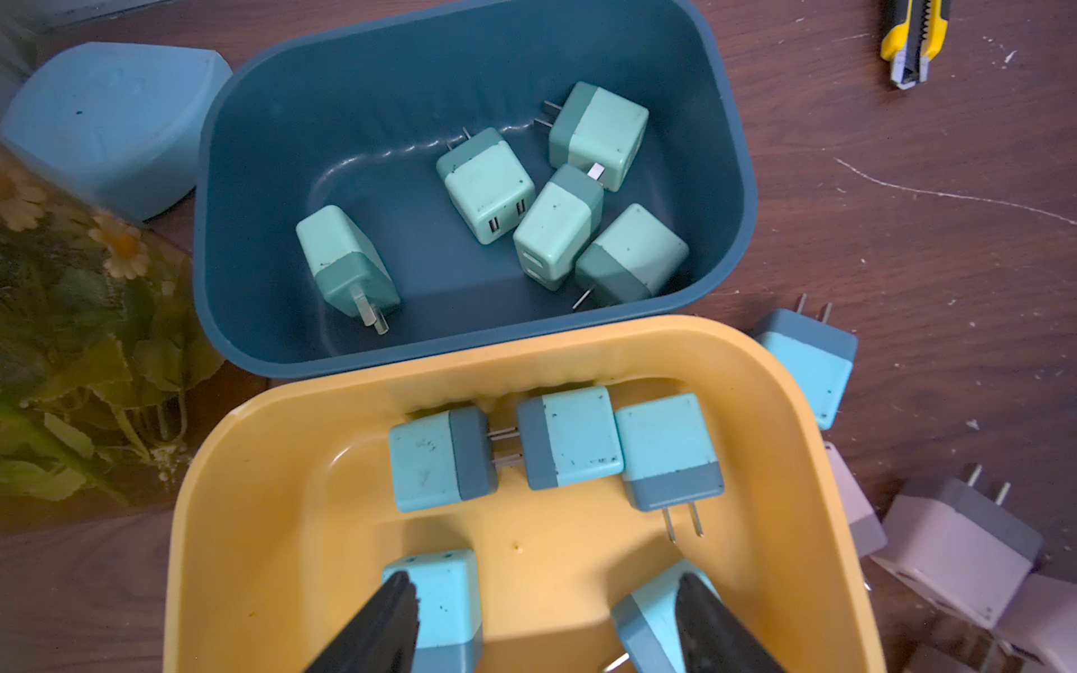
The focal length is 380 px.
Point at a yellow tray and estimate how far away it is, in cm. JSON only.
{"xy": [289, 526], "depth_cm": 19.0}
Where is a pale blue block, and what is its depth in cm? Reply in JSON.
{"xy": [420, 440], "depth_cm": 18.2}
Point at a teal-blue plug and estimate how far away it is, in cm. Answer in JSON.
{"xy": [813, 349], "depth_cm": 18.1}
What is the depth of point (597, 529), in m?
0.190
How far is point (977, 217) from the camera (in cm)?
21.6
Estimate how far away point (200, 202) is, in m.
0.170
